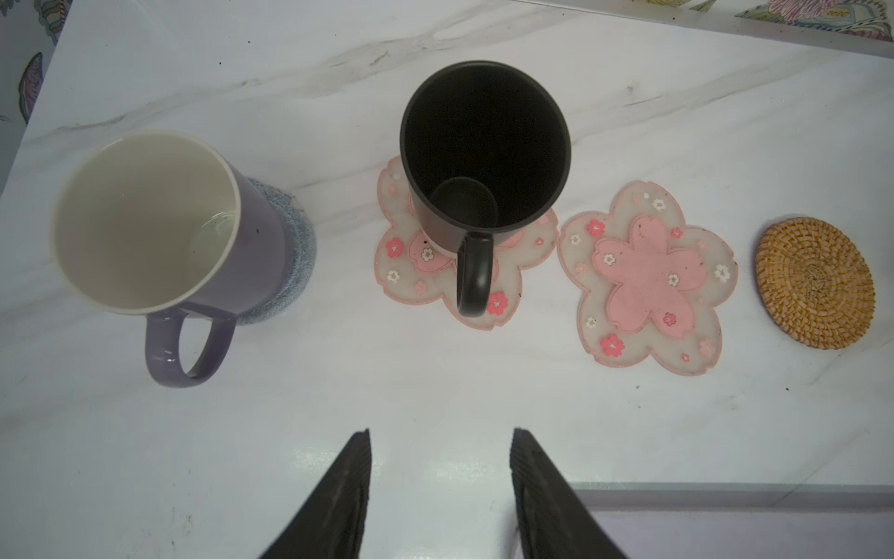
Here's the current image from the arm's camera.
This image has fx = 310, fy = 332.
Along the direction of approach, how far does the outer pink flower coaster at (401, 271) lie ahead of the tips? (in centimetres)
15.8 centimetres
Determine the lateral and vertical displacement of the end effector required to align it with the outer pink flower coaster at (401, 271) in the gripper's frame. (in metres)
left 0.032 metres, then down 0.023 metres
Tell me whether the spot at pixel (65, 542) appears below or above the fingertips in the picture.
below
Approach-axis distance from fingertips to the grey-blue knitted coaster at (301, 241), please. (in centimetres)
16.3 centimetres
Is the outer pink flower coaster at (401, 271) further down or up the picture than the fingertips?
up
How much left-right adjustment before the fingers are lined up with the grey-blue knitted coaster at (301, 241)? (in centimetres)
left 10.9 centimetres
